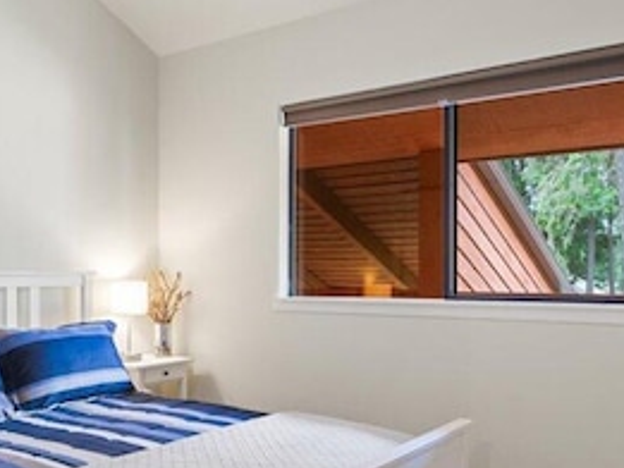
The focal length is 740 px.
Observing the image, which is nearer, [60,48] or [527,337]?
[527,337]

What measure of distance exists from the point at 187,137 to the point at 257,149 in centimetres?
52

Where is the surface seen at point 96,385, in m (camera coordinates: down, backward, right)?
(0.65, -3.06, -0.92)

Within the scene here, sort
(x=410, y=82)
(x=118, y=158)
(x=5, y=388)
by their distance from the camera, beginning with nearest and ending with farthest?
(x=5, y=388)
(x=410, y=82)
(x=118, y=158)

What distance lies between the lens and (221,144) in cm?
409

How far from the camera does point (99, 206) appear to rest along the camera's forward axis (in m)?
3.99

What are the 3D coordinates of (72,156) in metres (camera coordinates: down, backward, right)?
(-0.40, -3.86, -1.27)

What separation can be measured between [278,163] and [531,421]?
1.76m

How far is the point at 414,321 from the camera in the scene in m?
3.39

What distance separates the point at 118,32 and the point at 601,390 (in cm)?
307

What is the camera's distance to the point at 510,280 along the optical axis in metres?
3.32

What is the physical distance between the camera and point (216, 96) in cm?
413

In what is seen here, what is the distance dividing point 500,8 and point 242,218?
1.63 m

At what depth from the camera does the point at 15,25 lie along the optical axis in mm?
3606

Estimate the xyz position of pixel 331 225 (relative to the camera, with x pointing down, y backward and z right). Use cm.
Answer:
(-4, -402, 9)

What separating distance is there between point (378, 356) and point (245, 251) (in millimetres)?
957

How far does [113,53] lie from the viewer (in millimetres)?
4125

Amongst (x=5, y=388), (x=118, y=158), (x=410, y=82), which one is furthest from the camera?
(x=118, y=158)

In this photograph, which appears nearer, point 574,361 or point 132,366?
point 574,361

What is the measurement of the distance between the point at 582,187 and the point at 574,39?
59cm

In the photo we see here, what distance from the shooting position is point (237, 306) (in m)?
3.98

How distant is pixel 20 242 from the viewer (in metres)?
3.59
